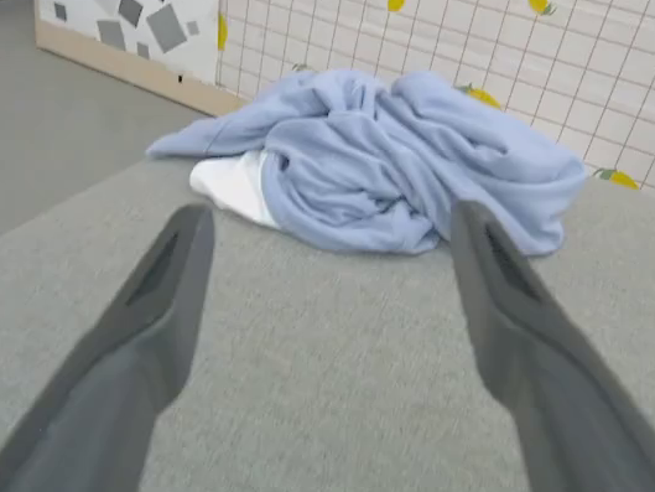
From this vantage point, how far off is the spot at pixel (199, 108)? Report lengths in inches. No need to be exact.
53

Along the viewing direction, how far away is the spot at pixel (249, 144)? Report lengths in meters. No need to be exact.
0.44

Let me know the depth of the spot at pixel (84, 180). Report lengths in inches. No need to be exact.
43

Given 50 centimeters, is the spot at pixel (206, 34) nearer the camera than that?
no

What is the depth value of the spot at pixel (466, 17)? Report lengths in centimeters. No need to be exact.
100

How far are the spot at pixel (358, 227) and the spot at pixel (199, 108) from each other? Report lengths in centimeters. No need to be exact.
107

